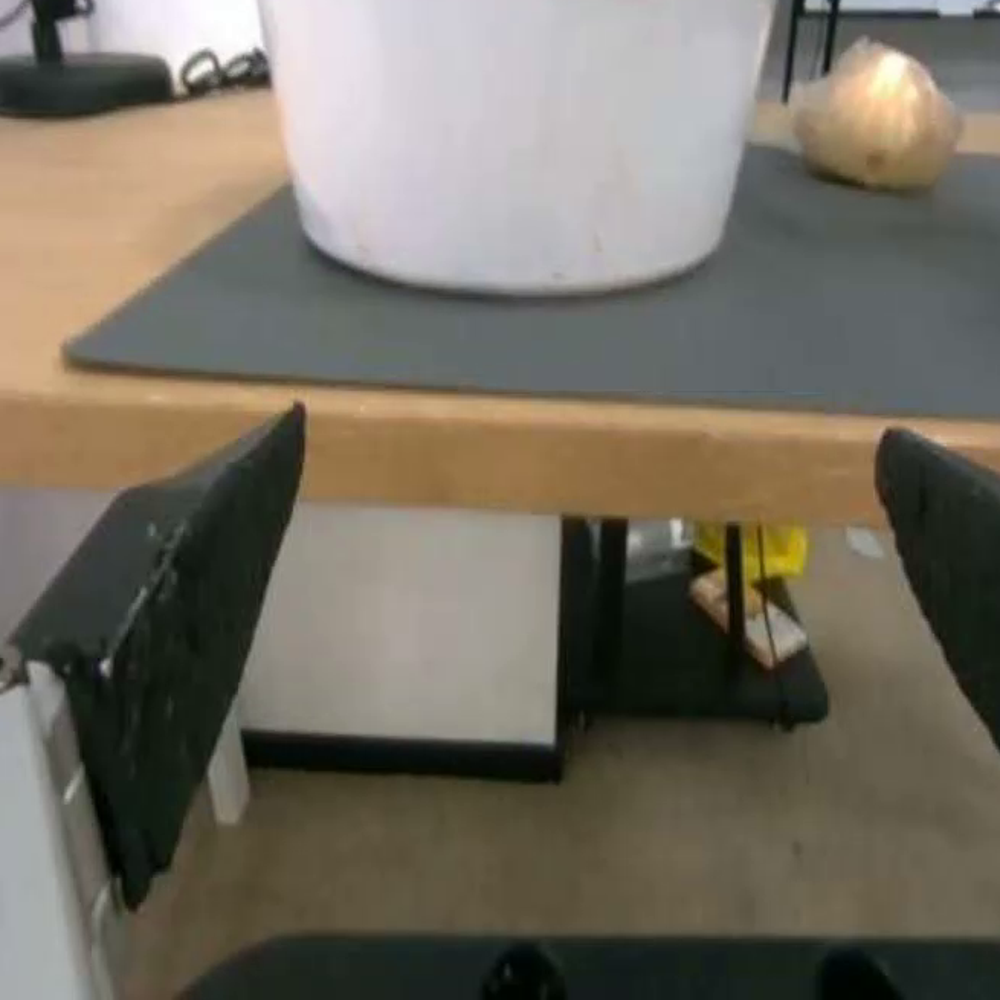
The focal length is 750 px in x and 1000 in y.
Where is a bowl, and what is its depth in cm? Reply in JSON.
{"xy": [510, 101], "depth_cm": 25.3}
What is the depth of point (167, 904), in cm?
99.0
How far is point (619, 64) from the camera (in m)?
0.256
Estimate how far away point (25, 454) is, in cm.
24.6
